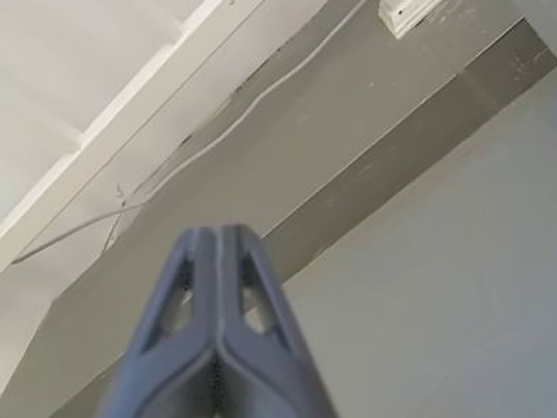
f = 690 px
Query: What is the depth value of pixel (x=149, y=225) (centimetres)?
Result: 103.2
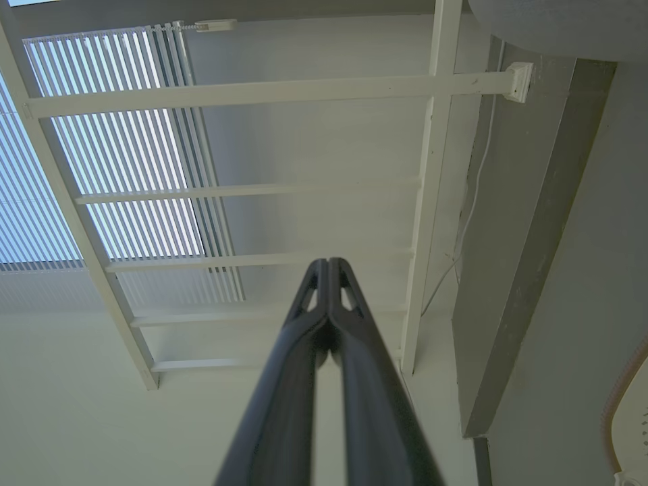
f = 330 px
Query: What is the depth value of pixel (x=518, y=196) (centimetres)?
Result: 70.4
